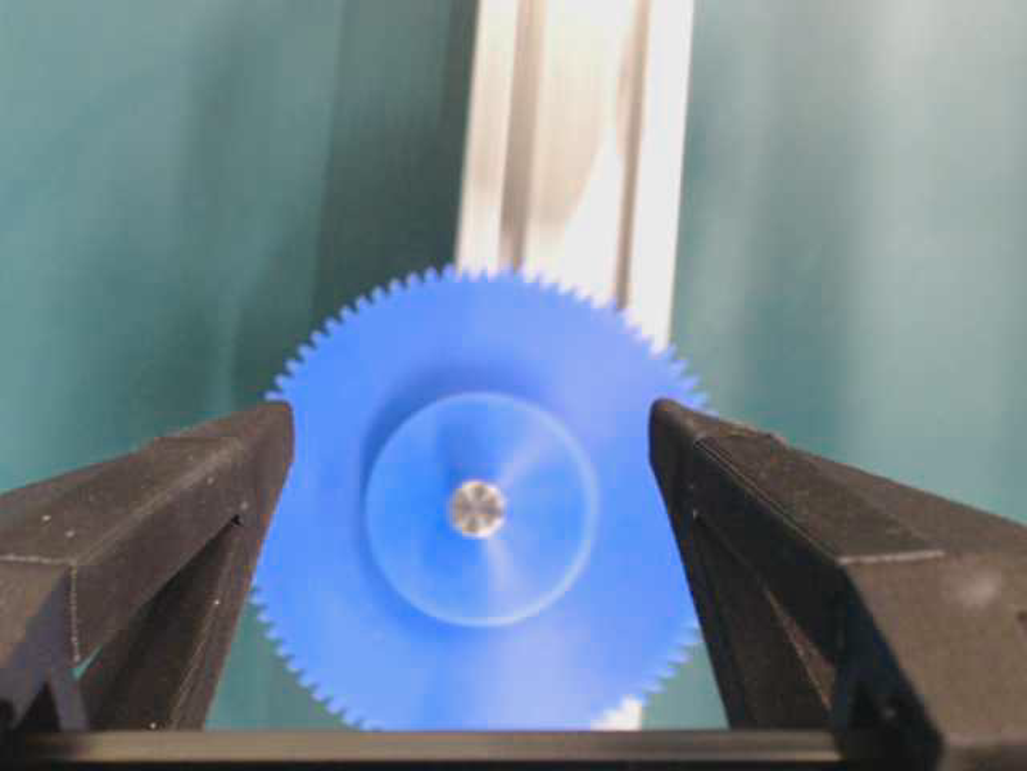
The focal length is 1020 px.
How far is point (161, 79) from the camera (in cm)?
29.3
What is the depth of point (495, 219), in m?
0.264
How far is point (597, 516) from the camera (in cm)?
22.2
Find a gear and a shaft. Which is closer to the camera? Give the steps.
Gear: pixel (530, 644), depth ≈ 22.3 cm
Shaft: pixel (477, 508), depth ≈ 20.1 cm
Comparison: 20.1 < 22.3
Answer: shaft
